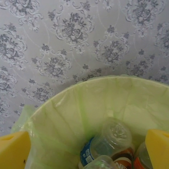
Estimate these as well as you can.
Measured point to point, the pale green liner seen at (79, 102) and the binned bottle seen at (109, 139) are 11.7 cm apart.
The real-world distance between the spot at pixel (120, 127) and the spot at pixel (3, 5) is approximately 29.0 cm.
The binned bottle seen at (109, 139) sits 28.8 cm from the camera.
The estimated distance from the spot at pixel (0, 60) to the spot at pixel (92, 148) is 25.0 cm.
